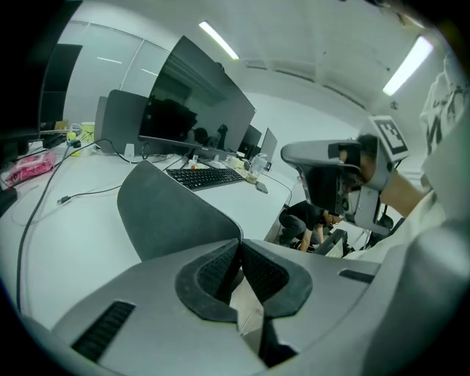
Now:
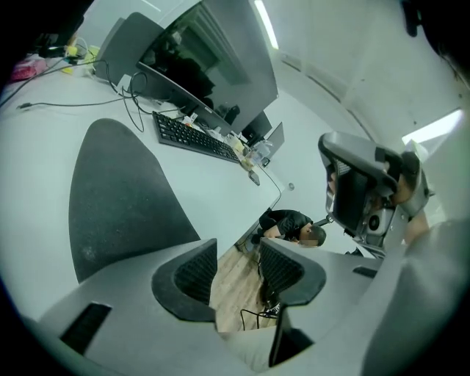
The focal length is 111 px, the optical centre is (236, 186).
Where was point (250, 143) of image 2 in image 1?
[248, 156]
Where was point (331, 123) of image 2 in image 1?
[314, 105]
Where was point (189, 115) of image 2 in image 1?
[191, 158]
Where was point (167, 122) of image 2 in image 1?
[180, 174]
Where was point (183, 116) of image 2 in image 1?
[187, 160]
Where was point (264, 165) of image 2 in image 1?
[268, 169]
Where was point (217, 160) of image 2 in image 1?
[226, 187]
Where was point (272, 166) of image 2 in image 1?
[275, 167]
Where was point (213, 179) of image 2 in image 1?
[230, 205]
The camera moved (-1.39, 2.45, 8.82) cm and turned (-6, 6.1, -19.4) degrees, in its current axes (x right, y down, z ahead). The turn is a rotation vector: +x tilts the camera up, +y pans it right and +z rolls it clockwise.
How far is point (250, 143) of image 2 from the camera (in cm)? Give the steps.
Same point in image 1: (248, 156)
Lens distortion: small
Corrected for the turn = (248, 156) rotated by (6, -6.1, 19.4) degrees = (248, 148)
Parallax in y = 148 − 143 = 5 px, too small to triangulate
Depth ≈ 117.4 cm
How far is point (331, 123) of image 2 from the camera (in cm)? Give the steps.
Same point in image 1: (314, 105)
Lens distortion: too large to triangulate
Depth ≈ 206.0 cm
